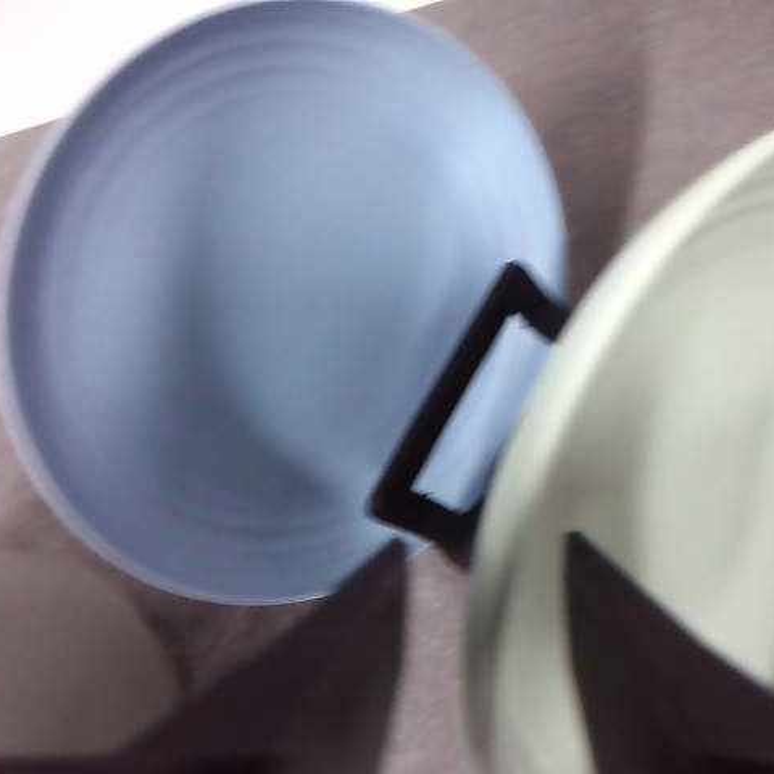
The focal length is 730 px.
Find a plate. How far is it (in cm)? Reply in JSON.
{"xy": [263, 233], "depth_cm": 24.5}
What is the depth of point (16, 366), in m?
0.20
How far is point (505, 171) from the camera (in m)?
0.27
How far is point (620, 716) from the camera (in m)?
0.09
